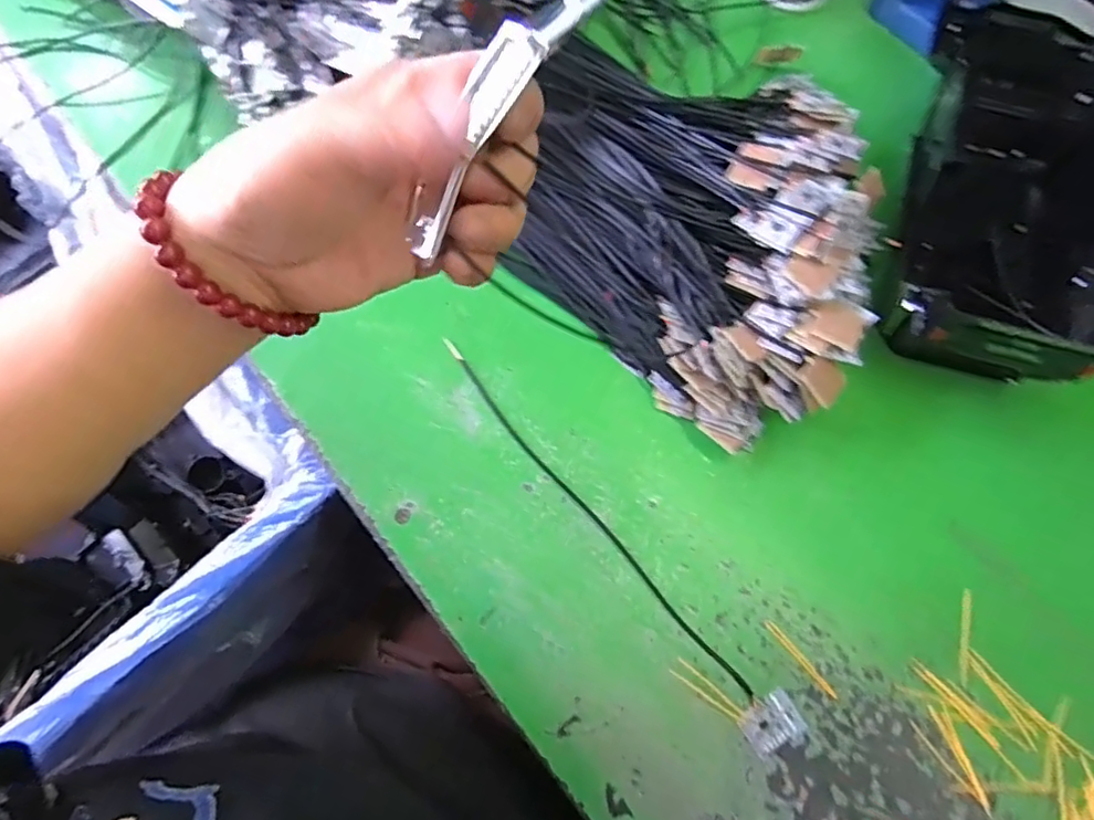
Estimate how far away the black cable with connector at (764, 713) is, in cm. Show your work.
Edges: (454, 345), (776, 753)
Real size: about 31.3 cm
Size in pixels = sqrt((776 - 454)^2 + (753 - 345)^2) = 520 px
Focal length: about 650 px
Distance from the camera = focal length * real size / size in pixels = 650 * 31.3 / 520 = 39.1 cm
